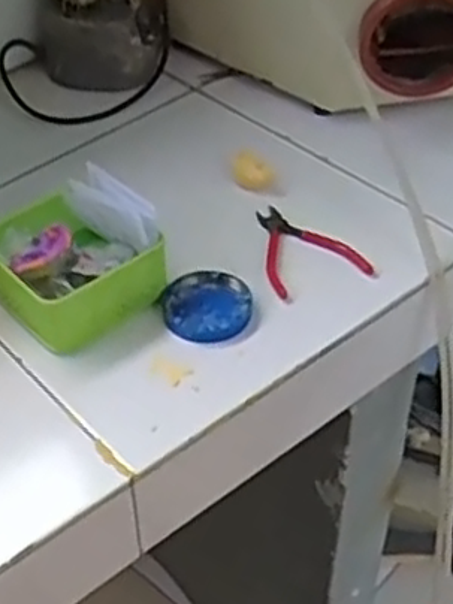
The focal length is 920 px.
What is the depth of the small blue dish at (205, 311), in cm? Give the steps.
Edge pixels: (158, 303), (253, 303)
Physical size ≈ 8.5 cm
Size in pixels = 253 - 158 = 95 px
Distance = focal length · physical size / size in pixels = 920 · 8.5 / 95 = 82.3 cm
